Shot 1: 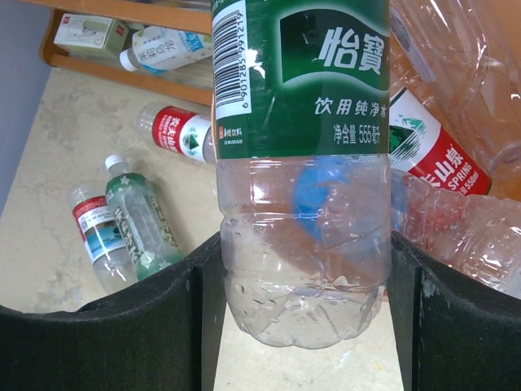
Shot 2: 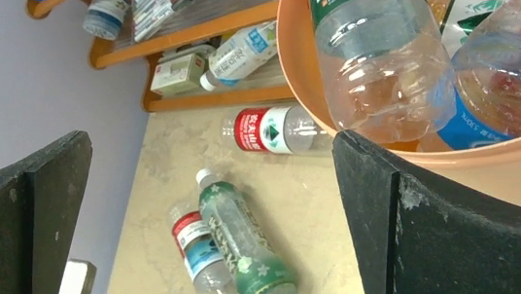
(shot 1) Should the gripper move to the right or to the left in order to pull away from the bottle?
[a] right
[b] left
a
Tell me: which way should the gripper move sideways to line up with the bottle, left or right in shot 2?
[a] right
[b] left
a
